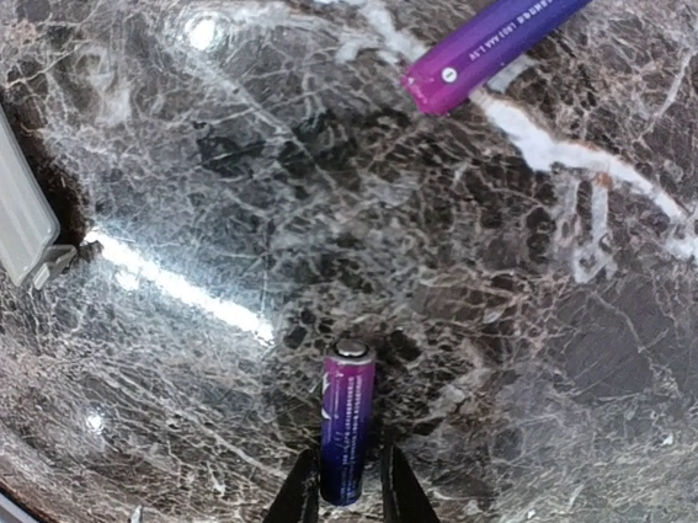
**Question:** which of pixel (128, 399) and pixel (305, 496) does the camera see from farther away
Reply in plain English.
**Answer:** pixel (128, 399)

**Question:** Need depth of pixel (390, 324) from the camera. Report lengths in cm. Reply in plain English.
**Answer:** Depth: 8.4 centimetres.

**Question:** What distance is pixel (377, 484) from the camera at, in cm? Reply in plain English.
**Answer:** Approximately 9.8 centimetres.

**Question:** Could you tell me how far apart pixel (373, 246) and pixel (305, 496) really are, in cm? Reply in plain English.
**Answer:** It's about 5.0 centimetres.

